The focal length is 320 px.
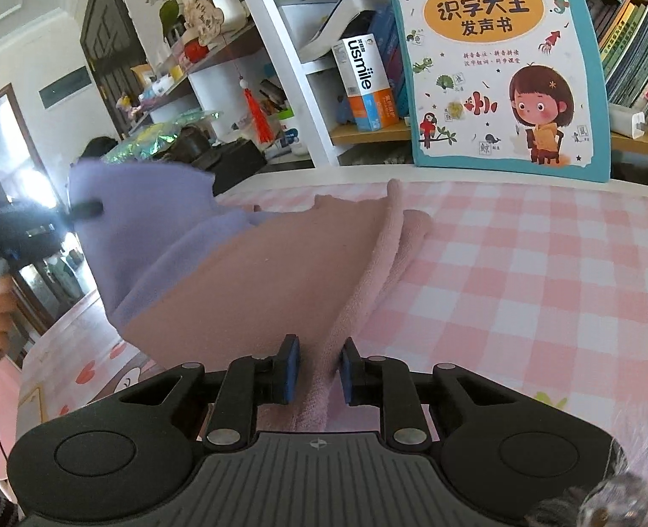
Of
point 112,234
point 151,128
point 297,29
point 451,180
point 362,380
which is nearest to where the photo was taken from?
point 362,380

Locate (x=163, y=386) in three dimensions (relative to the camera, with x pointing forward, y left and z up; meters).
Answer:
(0.075, 0.044, -0.034)

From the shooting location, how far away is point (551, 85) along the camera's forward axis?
0.715 feet

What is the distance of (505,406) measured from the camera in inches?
2.38

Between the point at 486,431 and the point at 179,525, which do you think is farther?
the point at 486,431

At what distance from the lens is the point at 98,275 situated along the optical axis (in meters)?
0.228

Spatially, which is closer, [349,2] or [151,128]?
[349,2]

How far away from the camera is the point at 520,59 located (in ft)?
0.753

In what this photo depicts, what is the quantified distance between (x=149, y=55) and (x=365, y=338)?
165.8cm

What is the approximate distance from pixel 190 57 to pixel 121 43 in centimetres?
134.4

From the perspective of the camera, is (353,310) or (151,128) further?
(151,128)

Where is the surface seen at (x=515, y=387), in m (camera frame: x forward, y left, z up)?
(0.121, -0.090, -0.057)

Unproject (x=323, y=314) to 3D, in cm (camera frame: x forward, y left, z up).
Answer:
(14.9, 0.0, -2.4)

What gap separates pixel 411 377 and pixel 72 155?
2.808 meters

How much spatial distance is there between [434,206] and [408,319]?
0.141 m

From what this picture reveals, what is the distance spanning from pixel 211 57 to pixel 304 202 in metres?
0.521

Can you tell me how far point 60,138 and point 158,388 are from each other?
2797mm

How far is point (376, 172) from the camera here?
402mm

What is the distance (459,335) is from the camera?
0.522 ft

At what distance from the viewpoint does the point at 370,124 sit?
0.422 m

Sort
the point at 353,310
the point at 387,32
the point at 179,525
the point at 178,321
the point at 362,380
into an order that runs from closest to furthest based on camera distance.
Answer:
the point at 179,525
the point at 362,380
the point at 353,310
the point at 178,321
the point at 387,32

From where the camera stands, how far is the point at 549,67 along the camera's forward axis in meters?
0.211

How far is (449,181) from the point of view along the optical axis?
1.030 ft
